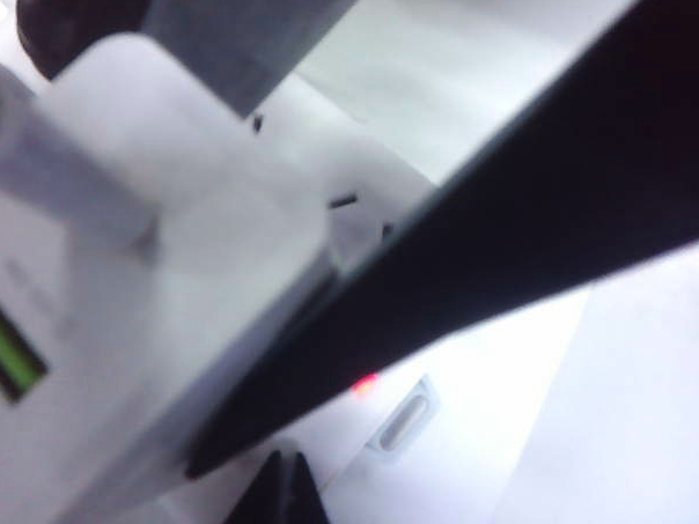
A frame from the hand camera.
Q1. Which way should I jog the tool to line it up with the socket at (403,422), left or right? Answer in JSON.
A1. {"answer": "right"}

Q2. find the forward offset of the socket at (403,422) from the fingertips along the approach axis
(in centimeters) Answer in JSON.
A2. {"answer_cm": 2.1}

